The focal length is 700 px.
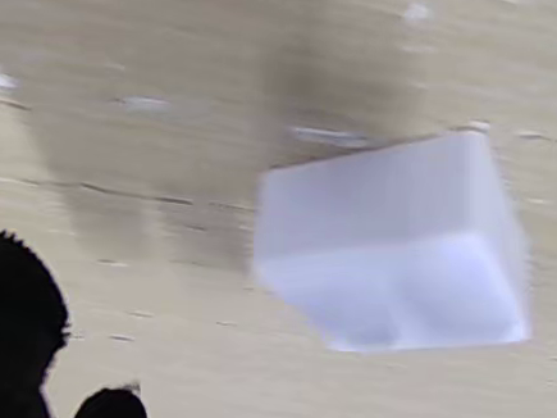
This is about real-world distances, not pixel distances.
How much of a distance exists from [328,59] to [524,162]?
5.9 cm

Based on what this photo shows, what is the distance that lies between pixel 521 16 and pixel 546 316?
14.1 centimetres

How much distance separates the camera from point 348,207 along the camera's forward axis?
17.2 centimetres

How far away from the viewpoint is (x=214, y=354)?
1.073ft

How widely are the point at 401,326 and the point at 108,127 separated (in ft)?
0.313

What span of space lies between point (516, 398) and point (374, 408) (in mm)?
75

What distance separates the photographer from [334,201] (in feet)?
0.574

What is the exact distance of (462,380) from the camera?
0.315 metres

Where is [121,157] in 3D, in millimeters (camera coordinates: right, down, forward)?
(-45, -14, 199)

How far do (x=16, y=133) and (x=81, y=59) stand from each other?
4.1 centimetres

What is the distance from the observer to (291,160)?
0.191 m

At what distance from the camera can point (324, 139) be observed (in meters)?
0.181

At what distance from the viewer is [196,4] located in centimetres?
15.0

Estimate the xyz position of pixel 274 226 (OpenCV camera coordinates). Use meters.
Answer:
(-0.001, 0.005, 0.178)

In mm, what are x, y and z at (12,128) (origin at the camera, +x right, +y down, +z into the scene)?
(-74, -22, 194)

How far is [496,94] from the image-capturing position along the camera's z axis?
16.1 cm

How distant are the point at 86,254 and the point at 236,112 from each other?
104 millimetres

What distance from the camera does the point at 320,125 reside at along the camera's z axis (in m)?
0.178
